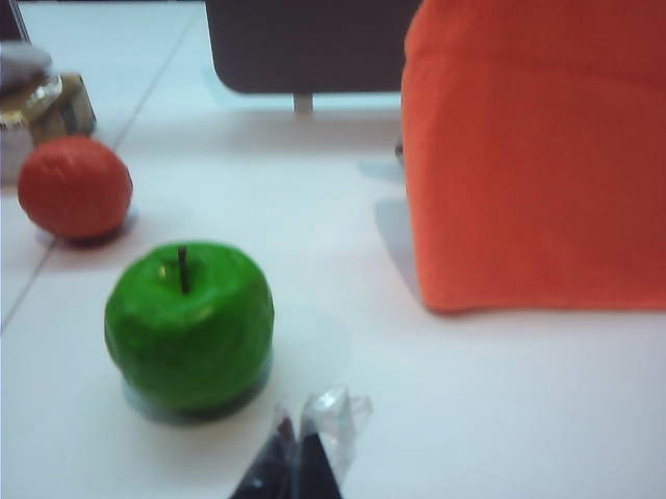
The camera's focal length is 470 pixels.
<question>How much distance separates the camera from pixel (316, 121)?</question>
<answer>It's roughly 56.8 centimeters from the lens.</answer>
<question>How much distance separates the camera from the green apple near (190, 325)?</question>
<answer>It's roughly 20.4 centimeters from the lens.</answer>
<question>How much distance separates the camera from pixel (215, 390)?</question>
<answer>It's roughly 22.0 centimeters from the lens.</answer>
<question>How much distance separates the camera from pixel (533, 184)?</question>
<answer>It's roughly 29.4 centimeters from the lens.</answer>
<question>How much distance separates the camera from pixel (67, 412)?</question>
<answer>It's roughly 24.4 centimeters from the lens.</answer>
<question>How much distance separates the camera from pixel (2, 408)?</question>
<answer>It's roughly 24.5 centimeters from the lens.</answer>
